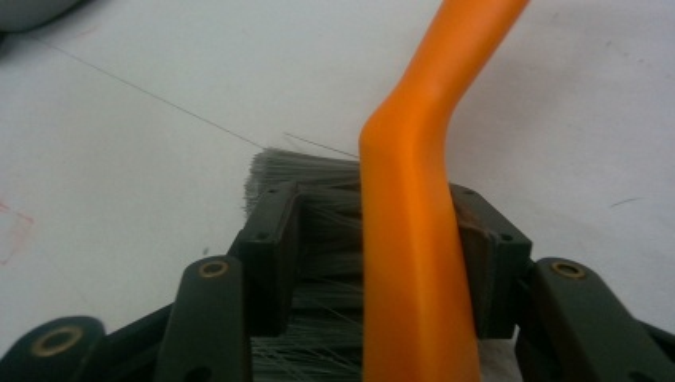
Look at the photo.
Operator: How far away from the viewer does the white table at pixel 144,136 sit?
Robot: The camera is 17.2 centimetres from the white table at pixel 144,136.
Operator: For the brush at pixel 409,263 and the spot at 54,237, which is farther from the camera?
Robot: The spot at 54,237 is further away.
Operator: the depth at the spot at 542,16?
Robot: About 13.2 centimetres.
